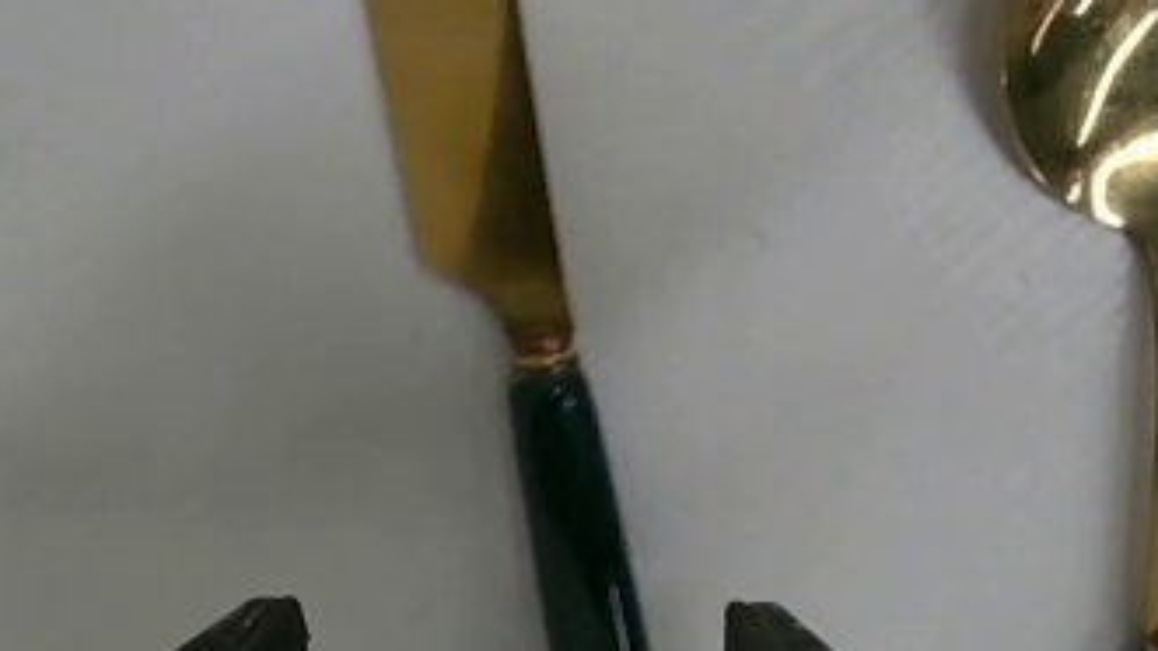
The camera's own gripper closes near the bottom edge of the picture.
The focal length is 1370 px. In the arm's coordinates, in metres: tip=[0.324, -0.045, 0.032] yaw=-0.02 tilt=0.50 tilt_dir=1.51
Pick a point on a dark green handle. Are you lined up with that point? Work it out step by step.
Dark green handle: at (592, 603)
Where the gripper would land: (508, 550)
Gap right in the image ≈ 0.010 m
Gap up in the image ≈ -0.005 m
Image right, in the arm's axes = (cos(yaw), sin(yaw)) = (cos(-0.02), sin(-0.02)) = (1.000, -0.020)
Image up, in the arm's axes = (-sin(yaw), cos(yaw)) = (0.020, 1.000)
Move = gap right × image right + gap up × image up = 0.010 × (1.000, -0.020) + (-0.005) × (0.020, 1.000) = (0.010, -0.005) m
New position = tip + move = (0.324, -0.045) + (0.010, -0.005) = (0.334, -0.050) m
Distance to move = √(0.010² + (-0.005)²) = 0.011 m
Lined up (within 0.02 m)? 0.011 < 0.02, so yes
